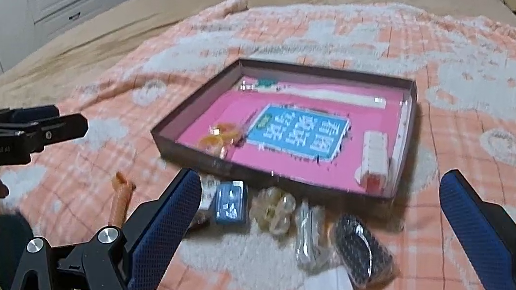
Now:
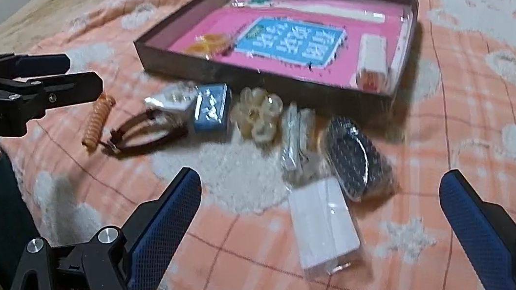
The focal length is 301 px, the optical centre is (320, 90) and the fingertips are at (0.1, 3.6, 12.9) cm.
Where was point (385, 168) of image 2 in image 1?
[386, 259]
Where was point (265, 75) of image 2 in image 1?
[279, 177]
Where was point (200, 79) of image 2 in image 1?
[217, 173]
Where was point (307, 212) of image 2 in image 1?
out of view
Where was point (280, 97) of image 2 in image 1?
[293, 196]
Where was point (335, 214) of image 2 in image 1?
out of view
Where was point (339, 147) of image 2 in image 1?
[346, 242]
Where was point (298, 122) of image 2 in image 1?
[310, 220]
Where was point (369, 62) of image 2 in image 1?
[372, 163]
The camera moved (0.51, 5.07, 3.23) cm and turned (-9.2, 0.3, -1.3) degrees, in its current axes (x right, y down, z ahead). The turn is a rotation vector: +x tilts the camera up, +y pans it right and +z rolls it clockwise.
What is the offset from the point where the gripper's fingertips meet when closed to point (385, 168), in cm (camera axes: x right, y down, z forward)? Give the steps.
Match in image 1: (386, 259)
Lens distortion: too large to triangulate
Estimated depth ≈ 20.5 cm
Right of the camera ≈ 4.6 cm
Down from the camera ≈ 5.6 cm
Offset = (right, down, depth) - fingertips = (4.6, 5.6, 20.5) - (0.1, 3.6, 12.9) = (4.5, 2.0, 7.6) cm
Would the fingertips close on that exact spot? no
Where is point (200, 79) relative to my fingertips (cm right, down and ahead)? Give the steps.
Match in image 1: (217, 173)
Lens distortion: too large to triangulate
Estimated depth ≈ 29.6 cm
Right of the camera ≈ -12.5 cm
Down from the camera ≈ -1.1 cm
Offset = (right, down, depth) - fingertips = (-12.5, -1.1, 29.6) - (0.1, 3.6, 12.9) = (-12.6, -4.7, 16.7) cm
Would the fingertips close on that exact spot? no
